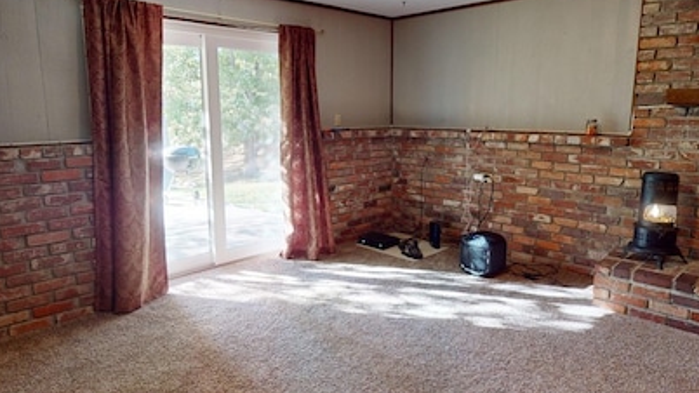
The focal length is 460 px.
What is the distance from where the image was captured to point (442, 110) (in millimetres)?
4438

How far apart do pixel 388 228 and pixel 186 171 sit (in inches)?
87.5

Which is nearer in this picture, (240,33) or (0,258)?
(0,258)

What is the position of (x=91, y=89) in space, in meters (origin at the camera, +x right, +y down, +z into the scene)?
(-1.57, -0.66, 2.86)

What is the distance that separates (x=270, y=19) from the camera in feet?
12.4

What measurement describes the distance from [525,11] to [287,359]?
3195mm

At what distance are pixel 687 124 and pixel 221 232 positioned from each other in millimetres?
3501

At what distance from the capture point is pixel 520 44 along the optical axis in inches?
149

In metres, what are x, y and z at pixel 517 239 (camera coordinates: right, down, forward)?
(1.46, 0.36, 3.97)

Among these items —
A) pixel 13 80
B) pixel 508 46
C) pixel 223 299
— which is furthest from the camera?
pixel 508 46

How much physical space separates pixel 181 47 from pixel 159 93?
0.48 meters

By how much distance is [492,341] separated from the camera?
2631 mm

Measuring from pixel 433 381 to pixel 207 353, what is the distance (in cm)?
121

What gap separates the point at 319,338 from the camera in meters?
2.72

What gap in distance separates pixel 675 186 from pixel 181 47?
11.5 ft

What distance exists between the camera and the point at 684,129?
2.97 m

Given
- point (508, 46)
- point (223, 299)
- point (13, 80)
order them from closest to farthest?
point (13, 80) < point (223, 299) < point (508, 46)

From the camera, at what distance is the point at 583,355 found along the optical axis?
2.46m

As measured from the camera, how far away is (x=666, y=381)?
2216mm

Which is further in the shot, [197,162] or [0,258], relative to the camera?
[197,162]

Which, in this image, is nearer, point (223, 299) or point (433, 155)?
point (223, 299)

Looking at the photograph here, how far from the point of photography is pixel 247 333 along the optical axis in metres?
2.80

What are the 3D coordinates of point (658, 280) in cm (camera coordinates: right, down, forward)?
(189, 51, 278)
